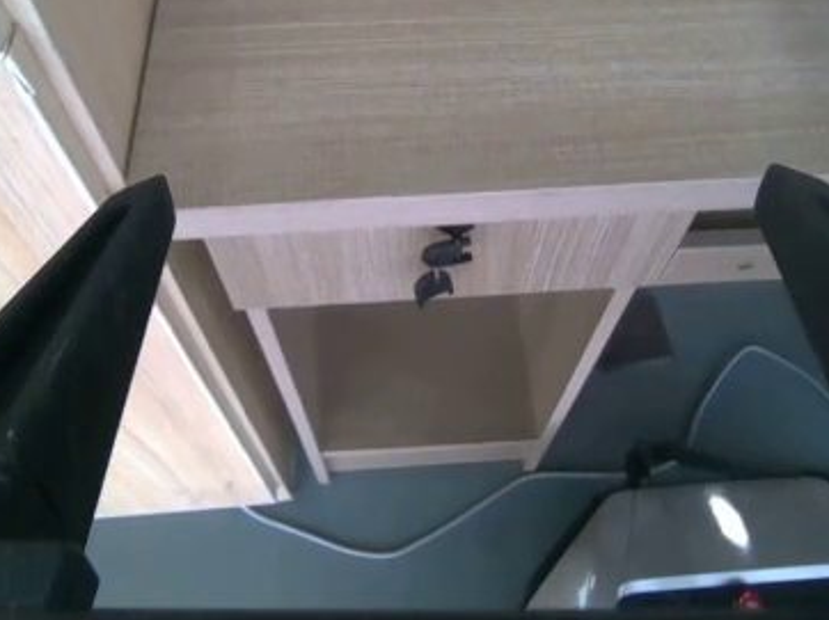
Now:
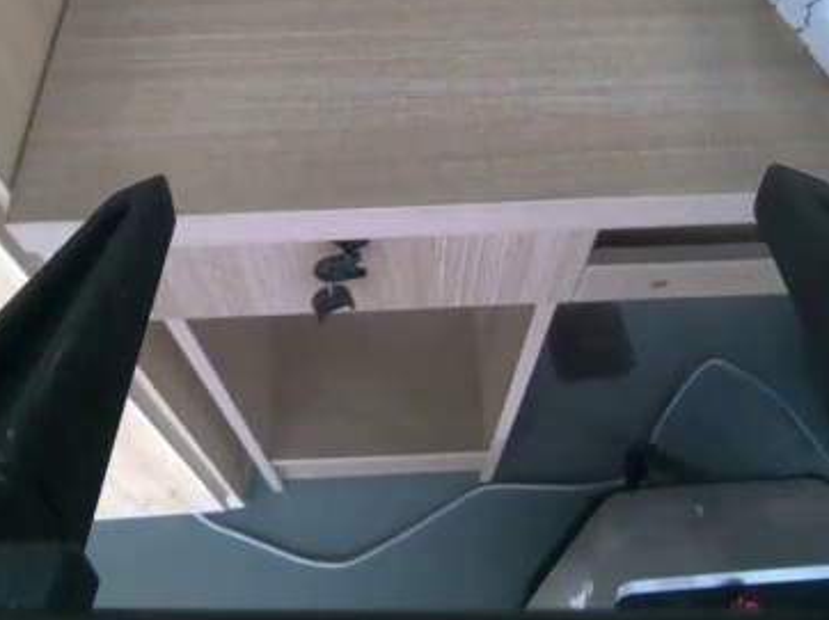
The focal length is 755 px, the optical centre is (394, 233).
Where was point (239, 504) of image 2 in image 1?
[287, 496]
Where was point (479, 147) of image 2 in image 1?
[588, 131]
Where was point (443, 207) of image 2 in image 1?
[558, 190]
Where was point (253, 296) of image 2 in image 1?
[345, 283]
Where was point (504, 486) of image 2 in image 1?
[548, 474]
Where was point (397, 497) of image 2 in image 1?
[443, 487]
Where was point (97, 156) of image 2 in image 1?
[208, 144]
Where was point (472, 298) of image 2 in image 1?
[560, 283]
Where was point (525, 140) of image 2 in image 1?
[632, 124]
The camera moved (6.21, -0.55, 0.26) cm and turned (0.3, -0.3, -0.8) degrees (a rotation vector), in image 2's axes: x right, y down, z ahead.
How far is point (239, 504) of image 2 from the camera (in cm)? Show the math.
Same point in image 1: (287, 496)
Lens distortion: small
Without the rotation = (287, 496) rotated by (-0.3, 0.3, 0.8) degrees = (287, 499)
Disparity in x = 287 - 239 = 48 px
Pixels from centre = 287 - 394 = -107 px
Depth = (focal length * move right - pixels from centre * move ahead) / disparity = (755 * 6.21 - (-107) * 0.26) / 48 = (4688.55 - (-27.82)) / 48 = 4716.37 / 48 = 98.3 cm
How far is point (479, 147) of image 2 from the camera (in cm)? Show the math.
Same point in image 1: (588, 131)
Lens distortion: small
Without the rotation = (588, 131) rotated by (-0.3, 0.3, 0.8) degrees = (593, 138)
Disparity in x = 593 - 479 = 114 px
Pixels from centre = 593 - 394 = 199 px
Depth = (focal length * move right - pixels from centre * move ahead) / disparity = (755 * 6.21 - 199 * 0.26) / 114 = (4688.55 - 51.74) / 114 = 4636.81 / 114 = 40.7 cm
